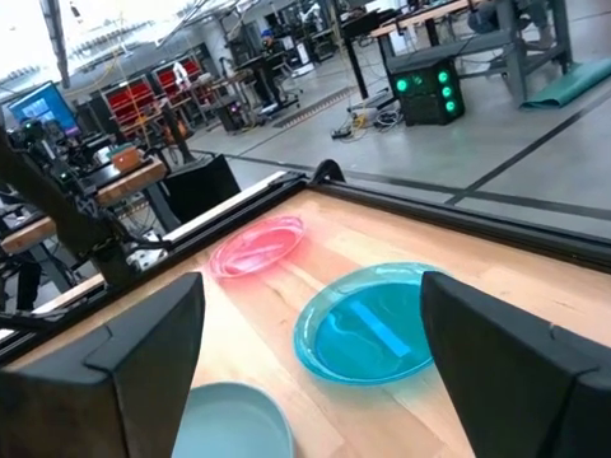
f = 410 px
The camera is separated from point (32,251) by one thousand eight hundred thirty-eight millimetres.
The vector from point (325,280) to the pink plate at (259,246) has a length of one hundred eighty millimetres.
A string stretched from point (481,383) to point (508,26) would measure three thousand six hundred twenty-three millimetres.
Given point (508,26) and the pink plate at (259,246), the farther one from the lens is point (508,26).
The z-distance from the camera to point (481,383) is eighty-three millimetres.
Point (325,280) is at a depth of four hundred eighty-five millimetres.
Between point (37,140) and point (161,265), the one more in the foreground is point (37,140).
